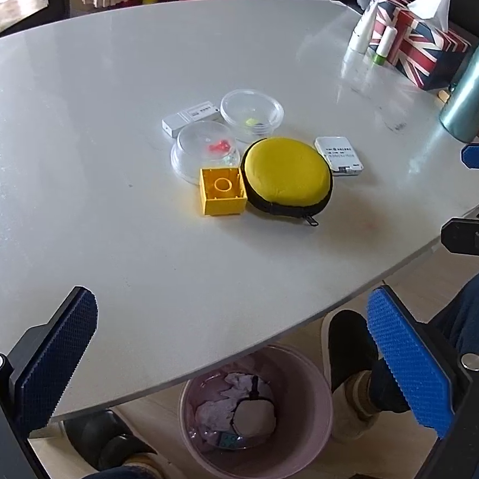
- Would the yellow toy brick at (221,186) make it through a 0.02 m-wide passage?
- No.
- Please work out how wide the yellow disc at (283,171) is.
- 0.070 m.
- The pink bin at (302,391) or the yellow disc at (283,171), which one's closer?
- The yellow disc.
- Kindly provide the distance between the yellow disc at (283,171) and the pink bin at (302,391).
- 0.389 m.
